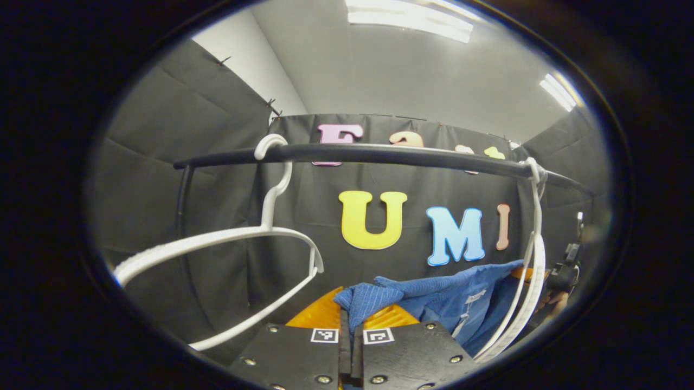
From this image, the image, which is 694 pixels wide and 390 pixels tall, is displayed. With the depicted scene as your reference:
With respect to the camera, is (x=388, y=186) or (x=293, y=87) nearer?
(x=388, y=186)

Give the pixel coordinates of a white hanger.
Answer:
(528, 292)

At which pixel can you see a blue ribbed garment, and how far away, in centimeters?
(455, 292), 12.2 centimeters

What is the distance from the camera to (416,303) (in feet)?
0.383

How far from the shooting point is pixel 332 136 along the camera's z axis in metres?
0.990

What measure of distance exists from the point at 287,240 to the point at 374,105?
2318 mm

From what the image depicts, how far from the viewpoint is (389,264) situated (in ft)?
2.267

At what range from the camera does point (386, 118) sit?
103.7cm

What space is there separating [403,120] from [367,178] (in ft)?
1.858

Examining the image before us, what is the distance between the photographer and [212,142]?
2.074 ft

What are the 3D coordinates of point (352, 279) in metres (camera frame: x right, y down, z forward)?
(0.024, 0.405, 0.671)

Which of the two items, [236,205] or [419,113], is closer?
[236,205]

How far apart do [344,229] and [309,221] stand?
17.2cm

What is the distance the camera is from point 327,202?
844mm

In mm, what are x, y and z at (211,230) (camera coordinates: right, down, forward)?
(-644, 182, 621)

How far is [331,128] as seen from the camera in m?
1.015

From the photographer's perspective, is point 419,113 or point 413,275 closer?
point 413,275

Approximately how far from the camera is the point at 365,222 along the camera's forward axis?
0.794 meters

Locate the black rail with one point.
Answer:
[379, 154]

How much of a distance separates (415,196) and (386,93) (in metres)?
1.871
